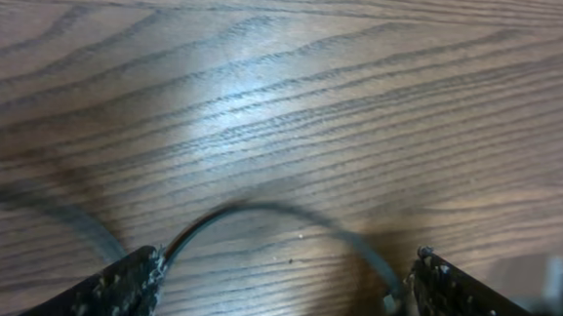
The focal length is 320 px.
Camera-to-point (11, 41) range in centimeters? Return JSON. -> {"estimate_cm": 13.4}
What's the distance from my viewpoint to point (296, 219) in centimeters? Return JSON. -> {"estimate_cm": 18.3}
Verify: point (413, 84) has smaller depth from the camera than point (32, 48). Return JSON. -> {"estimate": false}
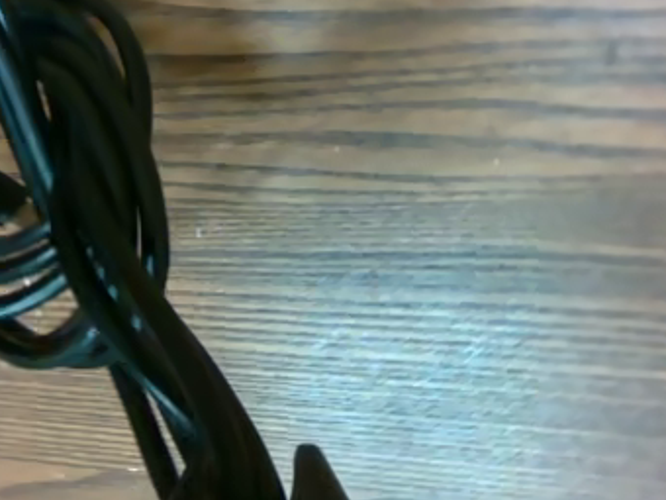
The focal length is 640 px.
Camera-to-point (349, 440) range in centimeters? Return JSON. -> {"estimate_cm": 21.0}
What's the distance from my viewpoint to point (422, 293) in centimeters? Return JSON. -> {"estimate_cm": 18.5}
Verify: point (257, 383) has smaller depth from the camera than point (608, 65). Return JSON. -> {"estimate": false}
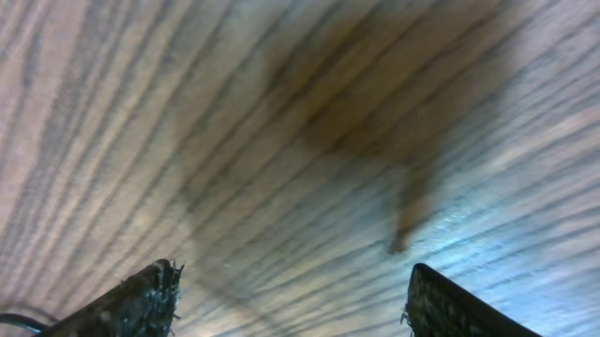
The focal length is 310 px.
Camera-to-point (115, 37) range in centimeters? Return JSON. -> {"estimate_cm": 9.3}
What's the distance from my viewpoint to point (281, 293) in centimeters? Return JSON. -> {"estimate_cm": 12.4}
